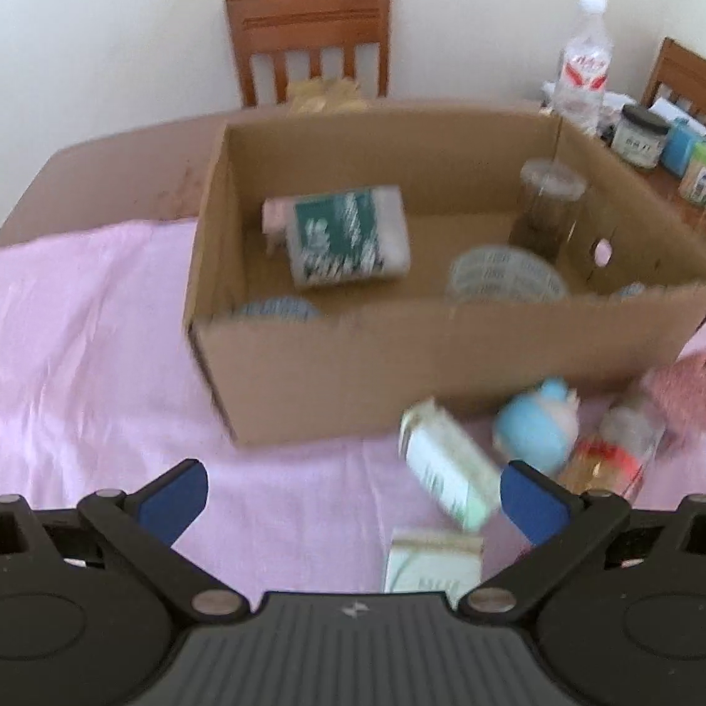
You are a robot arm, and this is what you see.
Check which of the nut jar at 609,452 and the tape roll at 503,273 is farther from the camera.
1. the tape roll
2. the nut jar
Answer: 1
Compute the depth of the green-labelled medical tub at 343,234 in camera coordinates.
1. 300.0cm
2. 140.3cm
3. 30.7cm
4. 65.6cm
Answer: 3
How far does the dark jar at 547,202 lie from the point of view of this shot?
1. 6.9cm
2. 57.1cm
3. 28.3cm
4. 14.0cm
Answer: 3
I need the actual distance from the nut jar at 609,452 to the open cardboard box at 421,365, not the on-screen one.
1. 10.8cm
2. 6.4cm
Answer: 1
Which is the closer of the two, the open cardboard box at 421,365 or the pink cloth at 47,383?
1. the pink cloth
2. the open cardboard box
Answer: 2
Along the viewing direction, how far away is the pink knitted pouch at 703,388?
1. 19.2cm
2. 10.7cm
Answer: 1
